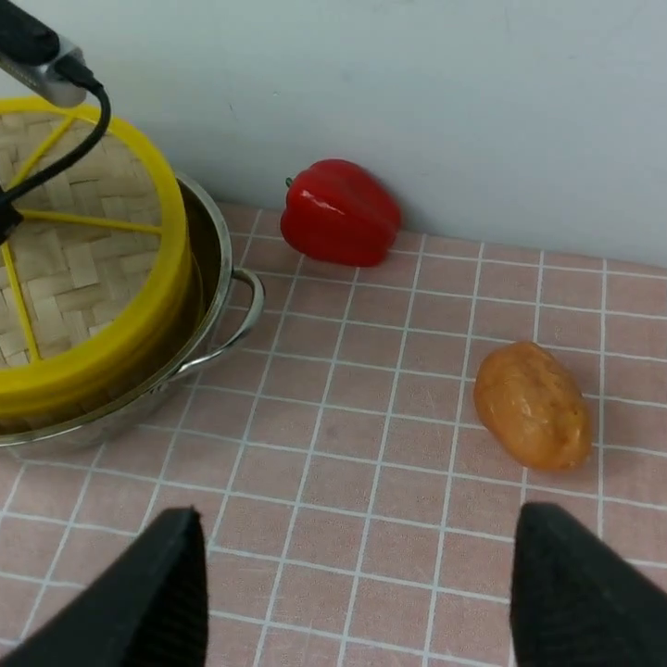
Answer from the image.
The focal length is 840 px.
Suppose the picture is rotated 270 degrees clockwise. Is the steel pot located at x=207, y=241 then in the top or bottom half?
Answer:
Bottom.
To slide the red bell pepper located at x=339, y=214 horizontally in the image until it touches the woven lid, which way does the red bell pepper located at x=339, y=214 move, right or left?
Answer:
Left.
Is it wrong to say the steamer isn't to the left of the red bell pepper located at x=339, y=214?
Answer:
Yes.
